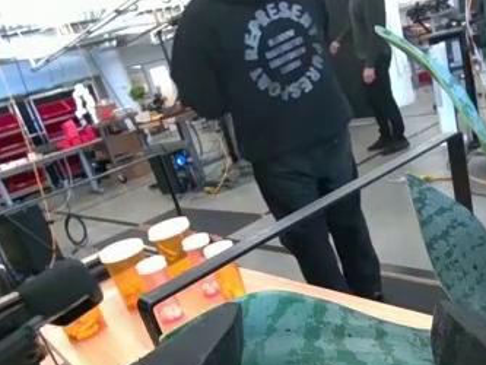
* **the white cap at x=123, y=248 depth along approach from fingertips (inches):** 14.9
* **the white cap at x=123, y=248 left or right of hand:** left
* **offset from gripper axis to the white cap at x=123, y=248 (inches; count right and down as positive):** -7.8, 5.1
